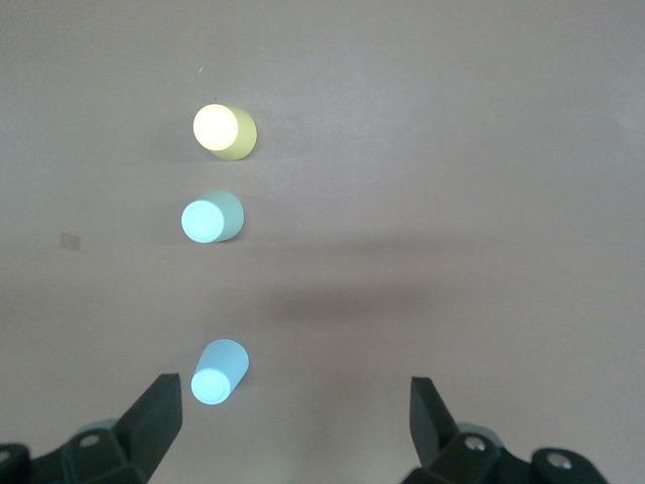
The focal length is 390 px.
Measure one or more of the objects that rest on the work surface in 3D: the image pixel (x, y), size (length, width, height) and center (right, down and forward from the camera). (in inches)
yellow cup: [230, 133]; [2.7, 2.6, 3.2]; [-5.0, -5.7, 20.8] in
teal cup: [217, 216]; [2.7, 2.5, 3.3]; [-5.8, -1.4, 21.6] in

